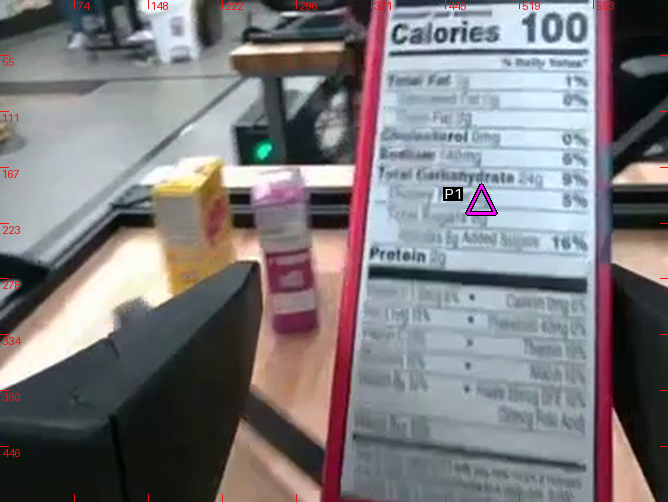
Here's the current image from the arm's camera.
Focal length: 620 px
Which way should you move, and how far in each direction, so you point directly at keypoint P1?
right 0.007 metres and up 0.020 metres
